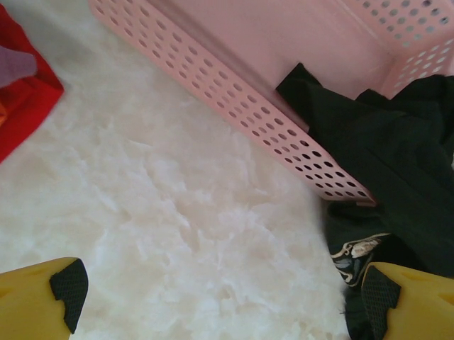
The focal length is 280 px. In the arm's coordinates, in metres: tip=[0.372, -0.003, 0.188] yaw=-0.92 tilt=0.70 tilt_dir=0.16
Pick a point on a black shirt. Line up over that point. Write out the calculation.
Black shirt: at (397, 156)
Going straight down, the gripper lands at: (154, 235)
Error right in the image ≈ 0.170 m
Error up in the image ≈ 0.065 m
Image right, in the arm's axes = (cos(yaw), sin(yaw)) = (cos(-0.92), sin(-0.92)) = (0.606, -0.796)
Image up, in the arm's axes = (-sin(yaw), cos(yaw)) = (0.796, 0.606)
Move = error right · image right + error up · image up = 0.170 · (0.606, -0.796) + 0.065 · (0.796, 0.606) = (0.155, -0.096) m
New position = tip + move = (0.372, -0.003) + (0.155, -0.096) = (0.527, -0.099) m
Length of the move = √(0.155² + (-0.096)²) = 0.182 m
Lined up to begin with (within 0.02 m)? 0.182 ≥ 0.02, so no
